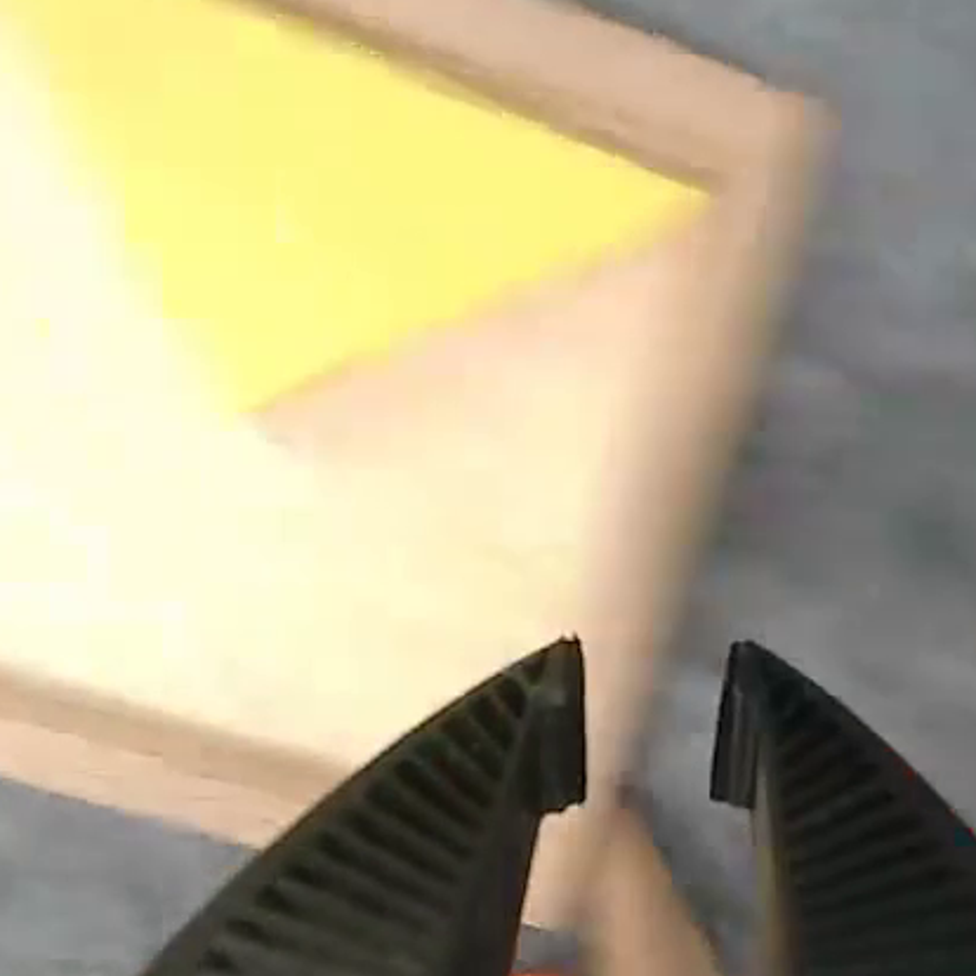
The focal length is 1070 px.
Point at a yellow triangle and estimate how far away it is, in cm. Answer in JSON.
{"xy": [326, 206], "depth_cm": 13.6}
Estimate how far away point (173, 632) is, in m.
0.154
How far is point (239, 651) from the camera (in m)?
0.155
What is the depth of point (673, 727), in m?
0.162
